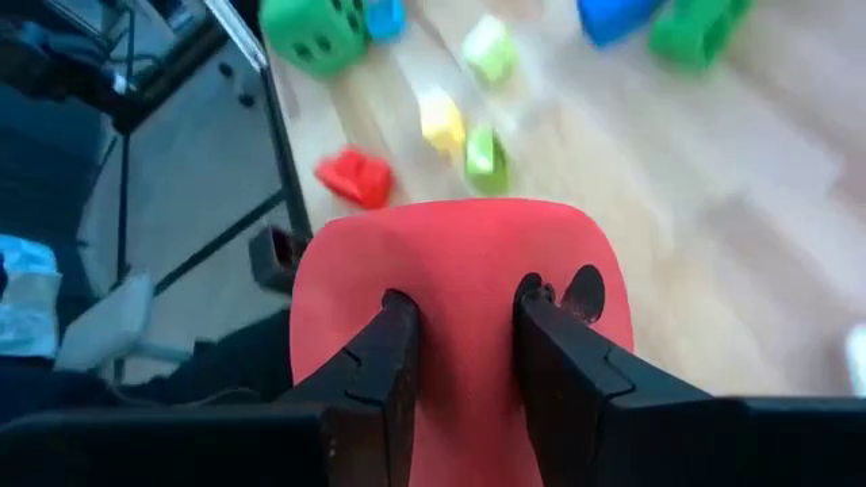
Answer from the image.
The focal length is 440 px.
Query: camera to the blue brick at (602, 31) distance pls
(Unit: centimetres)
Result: Maybe 30.6 centimetres.
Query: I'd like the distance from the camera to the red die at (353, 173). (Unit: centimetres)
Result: 35.2 centimetres, roughly.
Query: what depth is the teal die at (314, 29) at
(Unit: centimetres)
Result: About 41.2 centimetres.
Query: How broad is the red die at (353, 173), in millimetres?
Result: The red die at (353, 173): about 40 millimetres.
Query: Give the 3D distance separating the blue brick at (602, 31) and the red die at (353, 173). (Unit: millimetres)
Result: Just about 209 millimetres.
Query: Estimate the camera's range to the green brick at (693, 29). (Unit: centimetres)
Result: Somewhere near 25.4 centimetres.
